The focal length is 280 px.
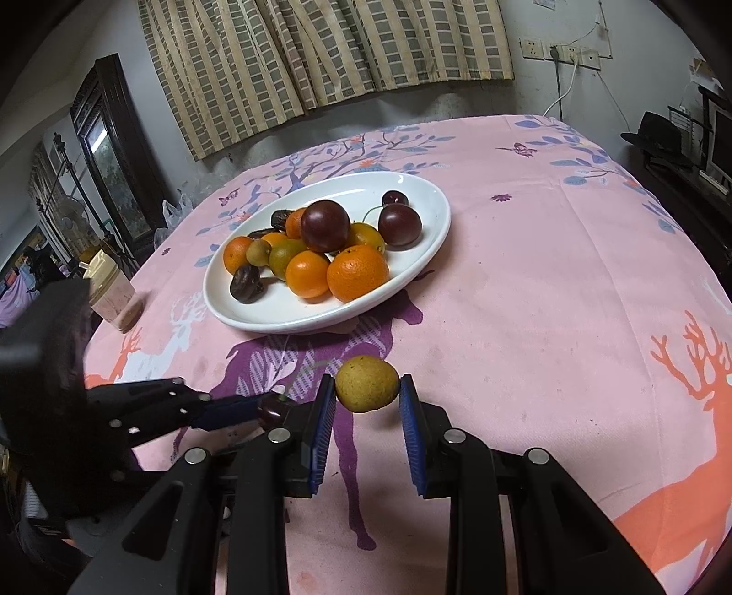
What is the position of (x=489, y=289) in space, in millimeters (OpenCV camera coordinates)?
(89, -17, 192)

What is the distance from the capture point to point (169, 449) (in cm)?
17.0

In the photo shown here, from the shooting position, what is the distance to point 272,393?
0.164 m

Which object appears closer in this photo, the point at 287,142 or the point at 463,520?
the point at 463,520

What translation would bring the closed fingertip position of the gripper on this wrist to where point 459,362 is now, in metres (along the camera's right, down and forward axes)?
(0.054, -0.006, 0.034)

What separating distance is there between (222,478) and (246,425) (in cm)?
12.2

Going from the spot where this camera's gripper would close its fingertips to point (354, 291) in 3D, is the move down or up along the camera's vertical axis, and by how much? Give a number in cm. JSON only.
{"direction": "up", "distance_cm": 5.1}

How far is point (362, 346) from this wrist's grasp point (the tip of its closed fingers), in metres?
0.066

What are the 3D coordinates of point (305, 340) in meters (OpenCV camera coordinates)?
(-0.047, 0.021, 0.210)

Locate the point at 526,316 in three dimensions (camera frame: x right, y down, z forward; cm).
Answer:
(10.6, 0.3, 16.7)

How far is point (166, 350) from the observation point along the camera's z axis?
0.848ft

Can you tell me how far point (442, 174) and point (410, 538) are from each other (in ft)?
1.285

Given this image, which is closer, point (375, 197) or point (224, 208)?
point (375, 197)

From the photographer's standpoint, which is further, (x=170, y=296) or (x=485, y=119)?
(x=485, y=119)

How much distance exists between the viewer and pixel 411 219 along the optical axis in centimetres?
22.8

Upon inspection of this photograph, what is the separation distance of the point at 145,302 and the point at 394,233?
1.361ft

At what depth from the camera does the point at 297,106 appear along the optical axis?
30.35 inches

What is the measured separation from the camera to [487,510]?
0.159 feet

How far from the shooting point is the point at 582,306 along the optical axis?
0.154 m

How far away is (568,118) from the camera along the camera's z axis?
66.3 centimetres

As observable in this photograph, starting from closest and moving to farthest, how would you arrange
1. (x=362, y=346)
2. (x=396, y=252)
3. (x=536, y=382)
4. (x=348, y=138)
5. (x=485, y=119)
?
1. (x=536, y=382)
2. (x=362, y=346)
3. (x=396, y=252)
4. (x=485, y=119)
5. (x=348, y=138)

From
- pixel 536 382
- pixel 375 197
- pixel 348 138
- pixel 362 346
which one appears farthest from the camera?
pixel 348 138

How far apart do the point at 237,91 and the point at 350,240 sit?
3.960 feet

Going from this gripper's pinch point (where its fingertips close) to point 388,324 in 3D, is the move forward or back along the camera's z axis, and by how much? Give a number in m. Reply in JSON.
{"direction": "forward", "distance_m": 0.071}

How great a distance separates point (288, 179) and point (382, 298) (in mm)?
430

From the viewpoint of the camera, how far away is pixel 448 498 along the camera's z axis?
113mm

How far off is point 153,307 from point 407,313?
375 millimetres
